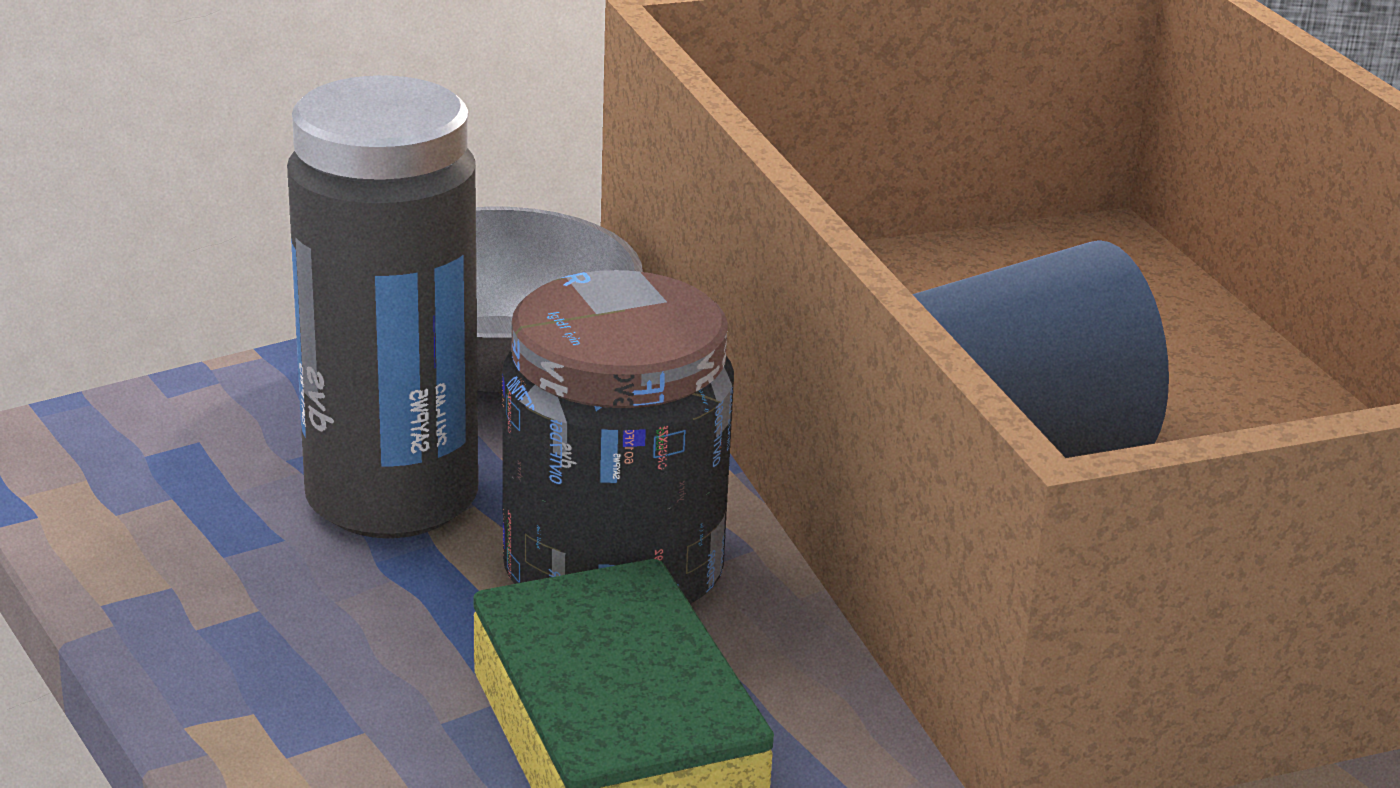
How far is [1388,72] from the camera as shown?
325.2 centimetres

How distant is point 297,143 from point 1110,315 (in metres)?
0.28

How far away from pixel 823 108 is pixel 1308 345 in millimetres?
221

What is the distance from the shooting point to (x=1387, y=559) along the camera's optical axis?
661 mm

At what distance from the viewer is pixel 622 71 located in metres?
0.90

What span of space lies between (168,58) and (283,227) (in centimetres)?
12.8

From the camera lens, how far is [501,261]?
36.33 inches

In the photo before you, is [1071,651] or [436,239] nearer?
[1071,651]

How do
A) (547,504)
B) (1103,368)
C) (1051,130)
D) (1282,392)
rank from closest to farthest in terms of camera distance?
(547,504) < (1103,368) < (1282,392) < (1051,130)

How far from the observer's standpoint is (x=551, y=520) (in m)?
0.72

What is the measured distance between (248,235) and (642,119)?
467mm

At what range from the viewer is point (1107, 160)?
1.02 m

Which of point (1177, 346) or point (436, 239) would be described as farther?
point (1177, 346)

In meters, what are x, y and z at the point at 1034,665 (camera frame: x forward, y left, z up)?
(0.632, -0.093, -0.075)

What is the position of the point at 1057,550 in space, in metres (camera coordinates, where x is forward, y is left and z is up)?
(0.614, -0.096, -0.042)

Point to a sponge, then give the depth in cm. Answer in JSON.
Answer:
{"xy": [615, 684], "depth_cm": 66.5}

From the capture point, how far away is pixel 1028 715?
2.103ft

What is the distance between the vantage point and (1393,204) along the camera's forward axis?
851 mm
